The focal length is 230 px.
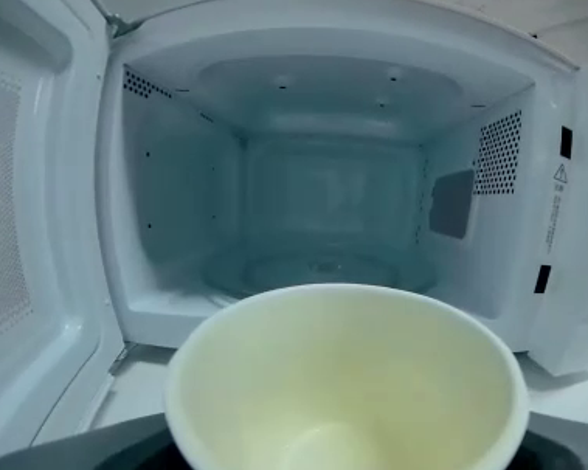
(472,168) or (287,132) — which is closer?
(472,168)

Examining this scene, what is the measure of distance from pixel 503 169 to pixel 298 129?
0.274 m

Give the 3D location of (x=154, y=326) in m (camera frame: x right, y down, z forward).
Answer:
(-0.108, 0.062, 0.164)

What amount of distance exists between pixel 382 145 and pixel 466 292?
275 millimetres

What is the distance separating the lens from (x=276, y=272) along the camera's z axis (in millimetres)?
264

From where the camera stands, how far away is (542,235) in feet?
0.337

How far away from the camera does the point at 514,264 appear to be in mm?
114

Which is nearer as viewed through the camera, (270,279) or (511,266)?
(511,266)

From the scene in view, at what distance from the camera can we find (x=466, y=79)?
13.9cm

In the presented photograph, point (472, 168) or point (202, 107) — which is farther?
point (202, 107)

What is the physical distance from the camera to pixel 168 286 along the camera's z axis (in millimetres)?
205

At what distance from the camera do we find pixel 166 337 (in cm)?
16.4

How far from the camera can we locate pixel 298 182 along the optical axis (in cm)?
39.1

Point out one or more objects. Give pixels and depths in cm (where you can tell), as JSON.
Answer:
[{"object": "cup", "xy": [342, 421]}, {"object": "microwave", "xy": [331, 155], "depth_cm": 38.0}]

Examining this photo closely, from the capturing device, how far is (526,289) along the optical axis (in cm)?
10.9

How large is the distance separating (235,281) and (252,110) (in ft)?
0.661

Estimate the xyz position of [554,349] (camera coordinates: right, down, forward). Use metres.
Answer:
(0.199, 0.082, 0.093)

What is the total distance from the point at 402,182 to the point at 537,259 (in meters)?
0.282
